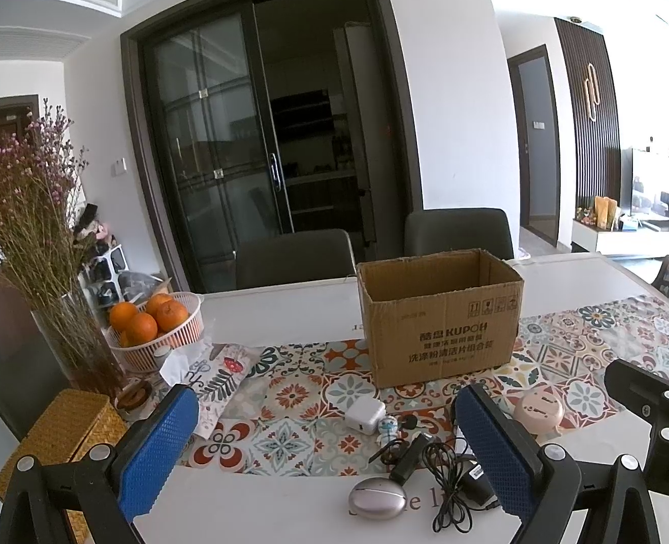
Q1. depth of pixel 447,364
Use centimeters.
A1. Pixel 447,364 is at a depth of 42.9 centimeters.

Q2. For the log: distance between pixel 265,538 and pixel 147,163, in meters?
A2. Pixel 265,538 and pixel 147,163 sit about 1.937 meters from each other.

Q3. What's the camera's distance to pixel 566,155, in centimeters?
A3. Pixel 566,155 sits 220.6 centimeters from the camera.

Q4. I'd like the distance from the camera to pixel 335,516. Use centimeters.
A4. Measured from the camera, pixel 335,516 is 26.9 centimeters away.

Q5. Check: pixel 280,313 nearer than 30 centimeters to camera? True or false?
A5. False

